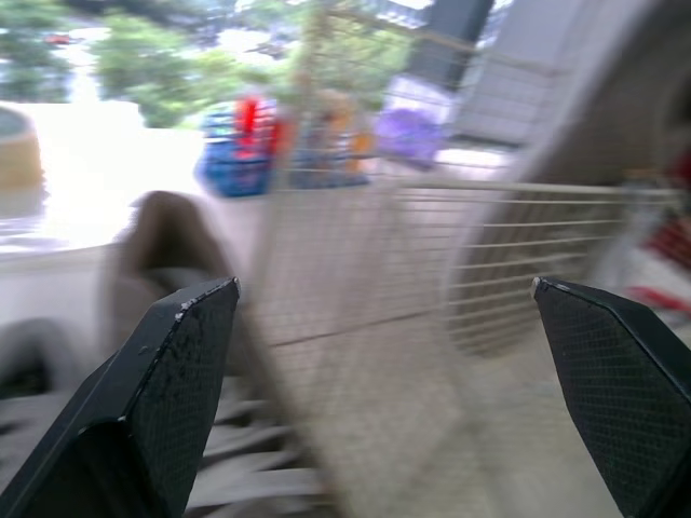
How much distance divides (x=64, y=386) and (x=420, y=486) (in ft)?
0.641

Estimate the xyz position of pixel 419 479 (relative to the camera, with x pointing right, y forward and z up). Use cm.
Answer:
(4.1, 25.2, -13.0)

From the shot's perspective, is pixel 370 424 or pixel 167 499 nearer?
pixel 167 499

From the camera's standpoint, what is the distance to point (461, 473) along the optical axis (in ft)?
0.865

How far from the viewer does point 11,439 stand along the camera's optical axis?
0.159 m

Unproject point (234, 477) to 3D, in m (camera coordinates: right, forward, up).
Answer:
(-0.046, 0.167, -0.086)

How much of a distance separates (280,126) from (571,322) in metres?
0.398

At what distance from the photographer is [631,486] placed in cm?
6.6

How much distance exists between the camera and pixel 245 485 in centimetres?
16.7

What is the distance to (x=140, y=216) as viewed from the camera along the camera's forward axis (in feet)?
0.749

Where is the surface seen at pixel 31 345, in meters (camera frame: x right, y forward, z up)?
(-0.148, 0.195, -0.040)

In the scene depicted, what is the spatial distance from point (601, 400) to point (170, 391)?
0.237 ft

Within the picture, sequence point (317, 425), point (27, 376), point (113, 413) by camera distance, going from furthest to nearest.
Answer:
point (317, 425) > point (27, 376) > point (113, 413)

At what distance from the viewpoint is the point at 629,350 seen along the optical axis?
0.067 meters

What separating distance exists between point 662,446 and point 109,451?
76 millimetres

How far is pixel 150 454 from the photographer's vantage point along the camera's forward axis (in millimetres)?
59

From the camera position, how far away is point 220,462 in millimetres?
171

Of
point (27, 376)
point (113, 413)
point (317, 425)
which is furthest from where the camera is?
point (317, 425)

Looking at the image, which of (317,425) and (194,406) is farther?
(317,425)

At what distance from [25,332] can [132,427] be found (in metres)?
0.189

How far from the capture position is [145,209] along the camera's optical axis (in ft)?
0.752

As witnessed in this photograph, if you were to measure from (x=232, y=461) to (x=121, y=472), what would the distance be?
0.424 ft

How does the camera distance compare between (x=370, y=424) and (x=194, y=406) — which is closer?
(x=194, y=406)
